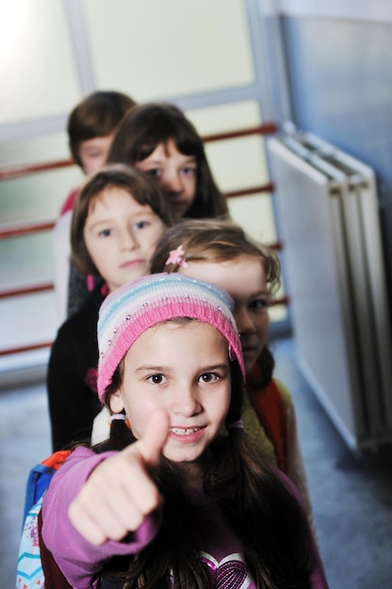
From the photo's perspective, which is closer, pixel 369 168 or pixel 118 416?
pixel 118 416

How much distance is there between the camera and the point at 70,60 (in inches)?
158

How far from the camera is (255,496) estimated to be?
118cm

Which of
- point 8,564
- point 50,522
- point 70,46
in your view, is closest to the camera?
point 50,522

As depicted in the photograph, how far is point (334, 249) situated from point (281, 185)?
0.81 meters

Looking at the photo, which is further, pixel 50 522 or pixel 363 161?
pixel 363 161

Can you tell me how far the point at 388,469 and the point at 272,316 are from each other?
63.2 inches

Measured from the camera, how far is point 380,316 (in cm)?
289

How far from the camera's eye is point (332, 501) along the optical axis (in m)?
2.84

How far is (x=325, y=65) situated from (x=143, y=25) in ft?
3.65

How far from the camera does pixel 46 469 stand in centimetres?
124

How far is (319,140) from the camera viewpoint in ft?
11.3

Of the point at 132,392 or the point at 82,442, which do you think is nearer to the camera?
the point at 132,392

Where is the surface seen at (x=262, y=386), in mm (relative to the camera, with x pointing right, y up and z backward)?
(118, -163, -1578)

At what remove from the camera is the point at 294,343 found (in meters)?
4.30

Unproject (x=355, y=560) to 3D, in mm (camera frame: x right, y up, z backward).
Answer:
(450, -750, -2506)

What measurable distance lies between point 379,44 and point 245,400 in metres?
1.51

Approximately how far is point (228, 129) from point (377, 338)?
162 cm

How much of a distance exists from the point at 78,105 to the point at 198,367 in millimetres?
1816

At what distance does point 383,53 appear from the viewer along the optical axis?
249cm

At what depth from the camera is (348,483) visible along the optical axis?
2924 millimetres

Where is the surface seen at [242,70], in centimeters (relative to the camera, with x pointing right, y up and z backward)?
(22, 104, -412)

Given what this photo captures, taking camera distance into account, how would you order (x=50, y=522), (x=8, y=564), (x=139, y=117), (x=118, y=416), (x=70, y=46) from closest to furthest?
(x=50, y=522) → (x=118, y=416) → (x=139, y=117) → (x=8, y=564) → (x=70, y=46)
